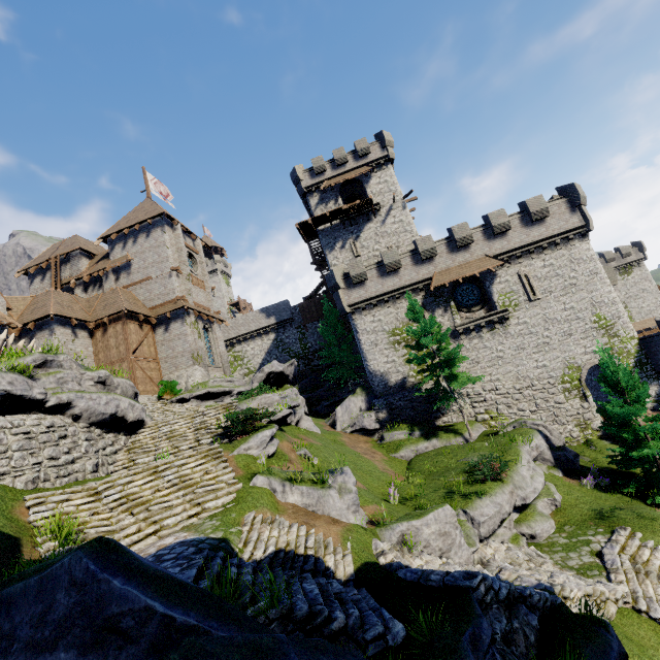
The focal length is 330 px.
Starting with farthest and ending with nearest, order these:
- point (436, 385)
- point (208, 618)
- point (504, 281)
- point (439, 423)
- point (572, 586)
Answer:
1. point (504, 281)
2. point (439, 423)
3. point (436, 385)
4. point (572, 586)
5. point (208, 618)

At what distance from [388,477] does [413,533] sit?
716 centimetres

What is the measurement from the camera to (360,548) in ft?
30.4

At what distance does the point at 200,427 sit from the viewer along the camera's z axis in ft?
52.1

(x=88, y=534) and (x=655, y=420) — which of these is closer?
(x=88, y=534)

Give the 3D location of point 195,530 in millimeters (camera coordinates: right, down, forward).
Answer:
(-3540, 5276, 8680)

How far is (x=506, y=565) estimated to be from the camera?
10977 mm

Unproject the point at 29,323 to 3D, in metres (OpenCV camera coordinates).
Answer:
(-20.45, -0.46, 22.45)

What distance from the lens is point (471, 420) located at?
949 inches

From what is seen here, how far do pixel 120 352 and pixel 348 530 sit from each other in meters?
22.2

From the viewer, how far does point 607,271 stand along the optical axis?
30.7 meters

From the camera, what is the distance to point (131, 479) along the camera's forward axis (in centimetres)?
1098

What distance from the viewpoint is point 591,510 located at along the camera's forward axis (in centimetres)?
1481

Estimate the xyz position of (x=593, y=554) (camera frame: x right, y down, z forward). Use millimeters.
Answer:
(10005, 8517, 12531)

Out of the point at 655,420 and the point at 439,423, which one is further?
the point at 439,423

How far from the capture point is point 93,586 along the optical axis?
397 centimetres

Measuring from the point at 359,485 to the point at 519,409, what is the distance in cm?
1548

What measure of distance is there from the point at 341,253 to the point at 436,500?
2629 centimetres

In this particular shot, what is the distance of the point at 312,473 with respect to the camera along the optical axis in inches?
481

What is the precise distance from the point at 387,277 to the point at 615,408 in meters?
17.0

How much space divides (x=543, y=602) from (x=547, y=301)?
2293 centimetres

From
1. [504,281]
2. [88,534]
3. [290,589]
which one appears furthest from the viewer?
[504,281]

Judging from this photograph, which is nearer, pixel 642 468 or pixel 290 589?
pixel 290 589
